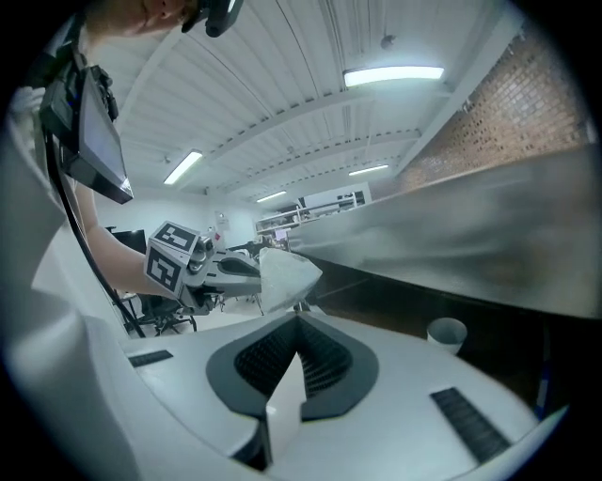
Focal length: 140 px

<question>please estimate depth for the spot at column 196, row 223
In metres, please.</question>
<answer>About 3.15 m</answer>
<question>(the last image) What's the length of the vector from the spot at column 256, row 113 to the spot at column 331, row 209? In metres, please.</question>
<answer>About 2.78 m</answer>
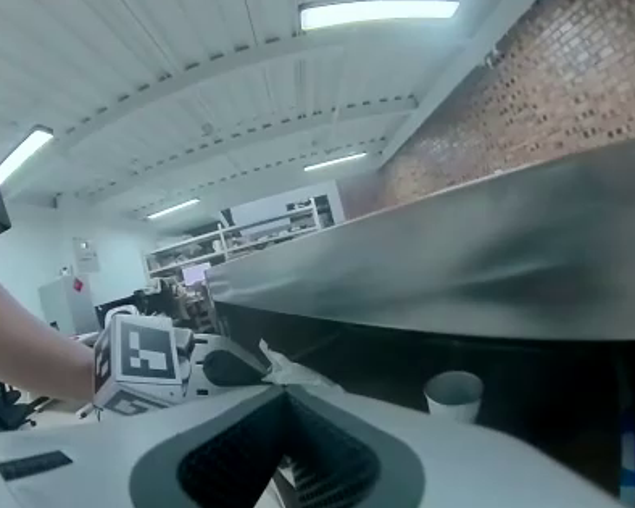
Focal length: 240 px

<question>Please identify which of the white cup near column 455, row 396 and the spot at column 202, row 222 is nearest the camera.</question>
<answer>The white cup near column 455, row 396</answer>
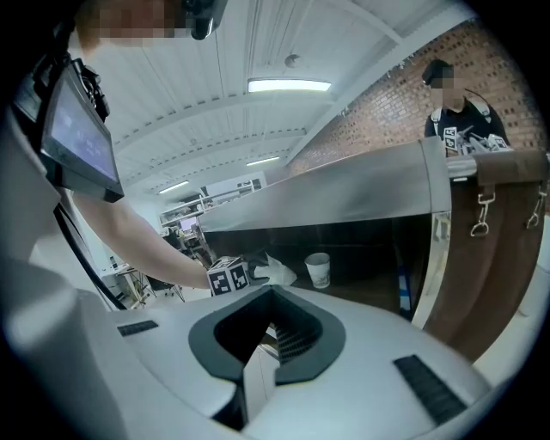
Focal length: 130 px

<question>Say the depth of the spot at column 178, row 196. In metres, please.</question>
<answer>About 3.84 m</answer>
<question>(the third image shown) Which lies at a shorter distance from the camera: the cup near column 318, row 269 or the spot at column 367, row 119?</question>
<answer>The cup near column 318, row 269</answer>
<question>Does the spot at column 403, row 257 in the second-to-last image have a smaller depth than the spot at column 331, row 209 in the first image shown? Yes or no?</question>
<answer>Yes</answer>
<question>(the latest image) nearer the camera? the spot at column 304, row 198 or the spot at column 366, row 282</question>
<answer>The spot at column 304, row 198</answer>
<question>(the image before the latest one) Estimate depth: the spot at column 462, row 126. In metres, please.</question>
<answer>About 2.38 m</answer>
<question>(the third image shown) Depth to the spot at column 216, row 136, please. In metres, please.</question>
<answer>About 2.50 m</answer>
